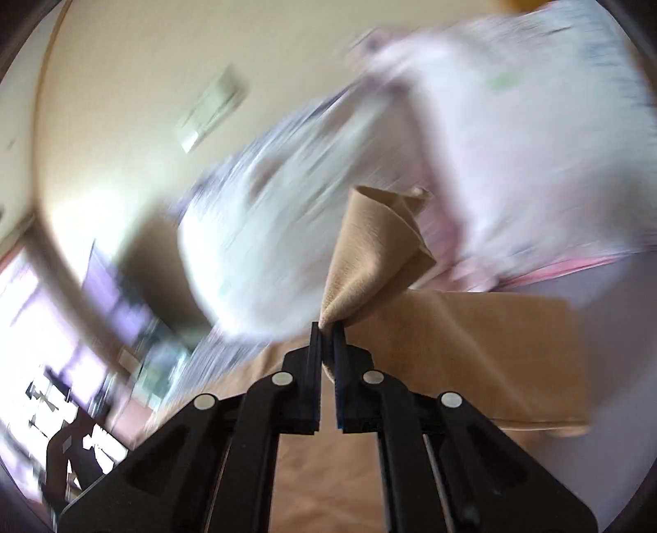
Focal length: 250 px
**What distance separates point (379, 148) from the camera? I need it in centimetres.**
Roughly 26 cm

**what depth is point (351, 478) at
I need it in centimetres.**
Roughly 19 cm

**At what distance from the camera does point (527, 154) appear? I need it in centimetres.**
Roughly 18 cm

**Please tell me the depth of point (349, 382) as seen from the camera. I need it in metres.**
Roughly 0.08 m

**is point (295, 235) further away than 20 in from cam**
Nope

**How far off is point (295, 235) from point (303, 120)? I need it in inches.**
Roughly 6 in

